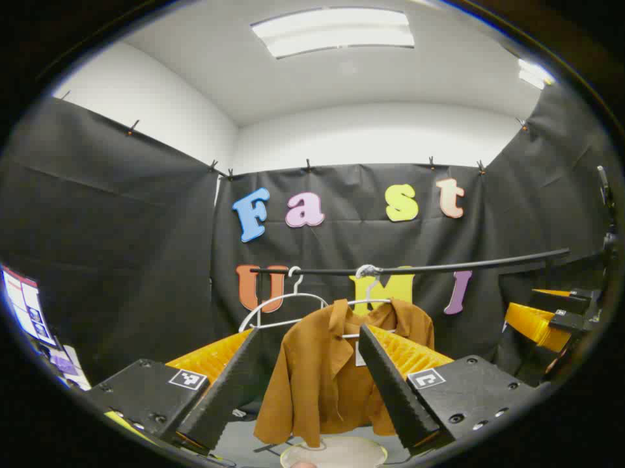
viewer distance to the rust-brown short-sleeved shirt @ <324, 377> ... 0.36 meters
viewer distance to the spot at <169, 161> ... 0.93 meters
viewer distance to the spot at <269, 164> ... 1.97 meters
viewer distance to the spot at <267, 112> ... 2.15 meters
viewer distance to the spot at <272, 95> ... 1.88 meters
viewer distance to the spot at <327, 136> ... 1.86 meters
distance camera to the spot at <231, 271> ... 1.10 meters
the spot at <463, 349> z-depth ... 0.72 meters
